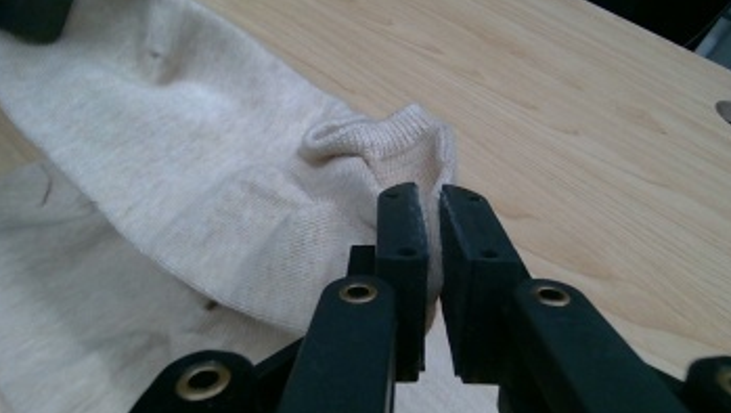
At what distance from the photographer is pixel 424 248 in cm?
7.5

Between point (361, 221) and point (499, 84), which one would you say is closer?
point (361, 221)

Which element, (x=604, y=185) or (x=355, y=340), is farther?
(x=604, y=185)

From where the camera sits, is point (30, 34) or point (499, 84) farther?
point (499, 84)

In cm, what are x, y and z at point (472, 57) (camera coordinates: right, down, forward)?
(8.2, -11.4, 34.5)

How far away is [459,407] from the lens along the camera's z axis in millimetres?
166

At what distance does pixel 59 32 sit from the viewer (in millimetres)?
140

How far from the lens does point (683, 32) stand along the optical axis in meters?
1.388

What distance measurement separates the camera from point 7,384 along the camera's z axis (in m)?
0.151

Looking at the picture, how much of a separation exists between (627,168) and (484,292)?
10.16 inches

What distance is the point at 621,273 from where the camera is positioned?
0.221m

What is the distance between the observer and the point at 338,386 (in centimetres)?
5.3

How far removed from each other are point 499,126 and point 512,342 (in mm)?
240

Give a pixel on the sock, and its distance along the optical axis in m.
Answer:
(176, 166), 0.119 m

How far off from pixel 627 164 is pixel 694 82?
0.566 ft

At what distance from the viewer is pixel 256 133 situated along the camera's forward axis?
0.129m

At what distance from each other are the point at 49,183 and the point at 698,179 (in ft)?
1.196

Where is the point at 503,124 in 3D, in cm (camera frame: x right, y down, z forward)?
(9.0, -5.3, 29.2)
